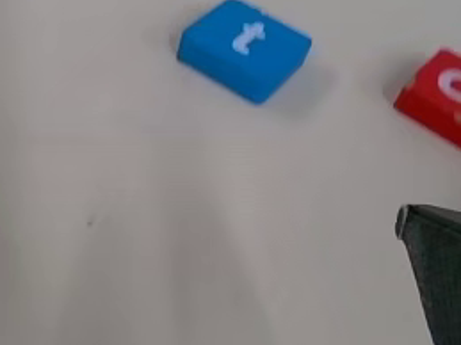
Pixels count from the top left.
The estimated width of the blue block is 0.032 m.
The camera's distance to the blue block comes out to 0.205 m.
